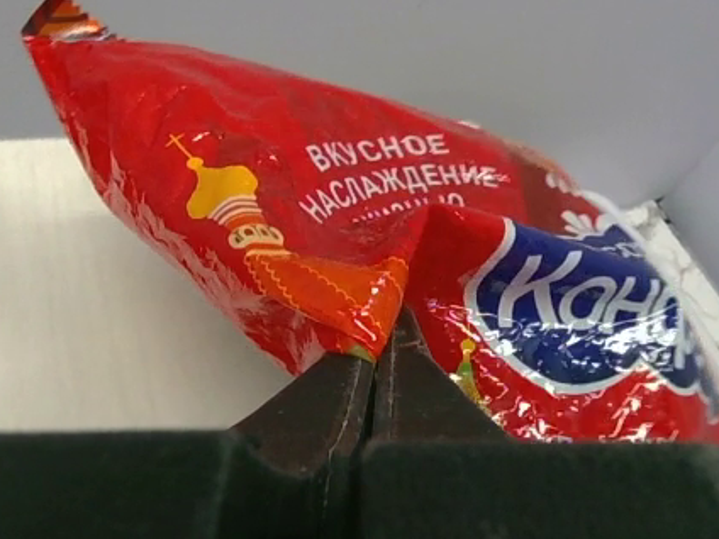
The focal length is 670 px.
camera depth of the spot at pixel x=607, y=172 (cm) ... 74.6
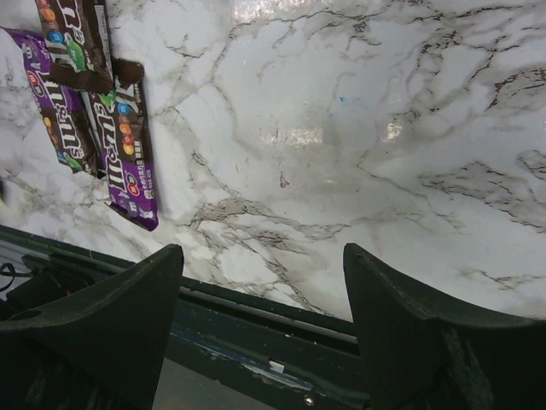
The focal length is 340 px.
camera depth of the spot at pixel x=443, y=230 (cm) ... 17.3
